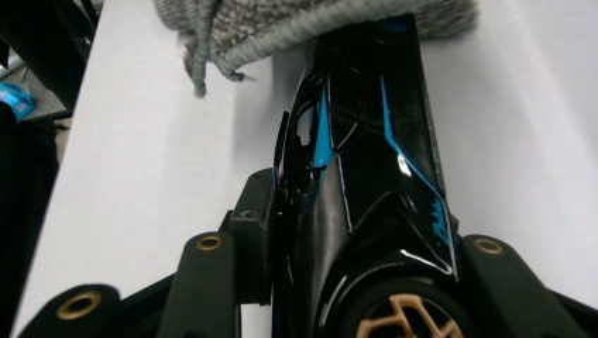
direct distance the car at pixel (x=374, y=106)–pixel (x=212, y=185) ... 0.083 m.
deeper of pixel (x=24, y=230) and the car at pixel (x=374, y=106) ... Pixel (x=24, y=230).
pixel (x=264, y=324) z distance from camera ... 0.095 m.
camera proximity pixel (x=127, y=134) vs pixel (x=188, y=303) ... Pixel (x=188, y=303).
